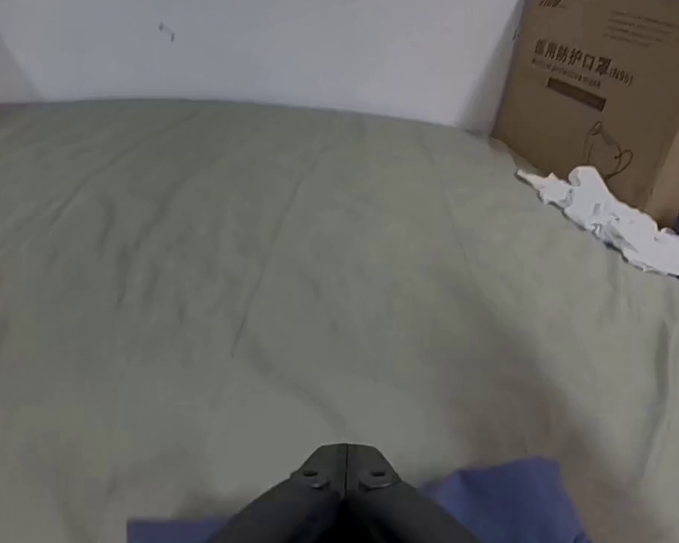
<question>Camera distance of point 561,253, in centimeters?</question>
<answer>Point 561,253 is at a depth of 55.2 centimeters.</answer>
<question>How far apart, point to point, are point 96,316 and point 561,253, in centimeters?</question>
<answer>Point 561,253 lies at a distance from point 96,316 of about 57.6 centimeters.</answer>
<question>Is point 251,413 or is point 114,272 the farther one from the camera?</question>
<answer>When point 251,413 and point 114,272 are compared by camera distance, the farther is point 114,272.</answer>
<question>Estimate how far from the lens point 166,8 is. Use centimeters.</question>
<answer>In camera coordinates, point 166,8 has a depth of 81.9 centimeters.</answer>
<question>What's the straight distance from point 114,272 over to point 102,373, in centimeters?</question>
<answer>As the crow flies, point 114,272 to point 102,373 is 12.3 centimeters.</answer>
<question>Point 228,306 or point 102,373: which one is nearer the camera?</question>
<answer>Of point 102,373 and point 228,306, the one nearer the lens is point 102,373.</answer>
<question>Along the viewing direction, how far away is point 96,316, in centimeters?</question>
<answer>In this image, the depth of point 96,316 is roughly 30.8 centimeters.</answer>
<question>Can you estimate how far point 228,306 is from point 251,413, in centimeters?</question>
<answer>As the crow flies, point 251,413 to point 228,306 is 11.2 centimeters.</answer>
